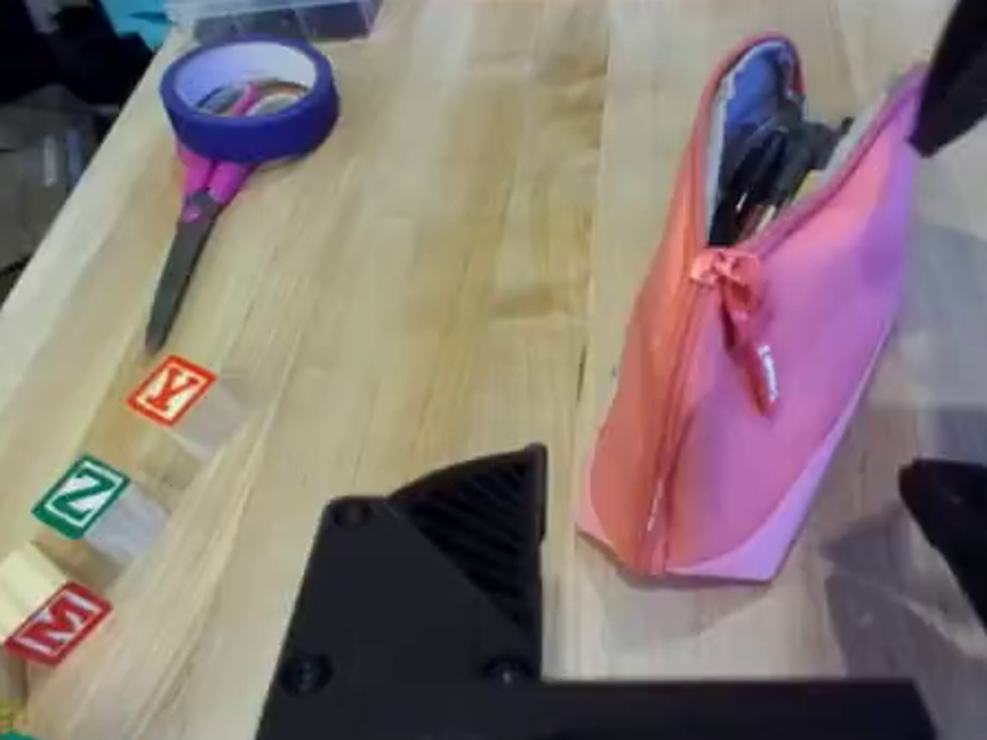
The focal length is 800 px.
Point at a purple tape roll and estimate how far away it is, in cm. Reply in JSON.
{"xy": [278, 135], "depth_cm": 45.2}
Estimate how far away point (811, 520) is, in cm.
30.5
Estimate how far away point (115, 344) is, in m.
0.405
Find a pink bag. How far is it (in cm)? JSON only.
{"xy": [763, 313], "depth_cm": 26.5}
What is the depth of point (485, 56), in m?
0.506
